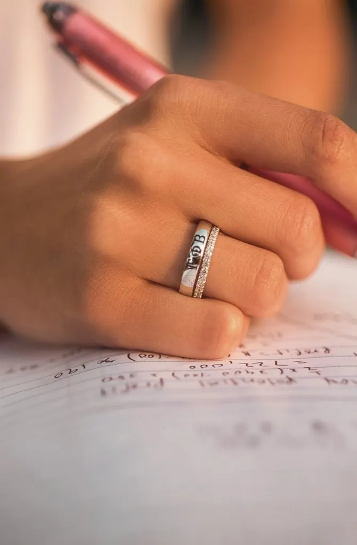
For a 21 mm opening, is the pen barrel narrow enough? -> Yes.
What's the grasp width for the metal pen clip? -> Approx. 4 mm.
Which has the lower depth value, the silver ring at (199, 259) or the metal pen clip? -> The silver ring.
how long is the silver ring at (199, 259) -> Approx. 16 mm.
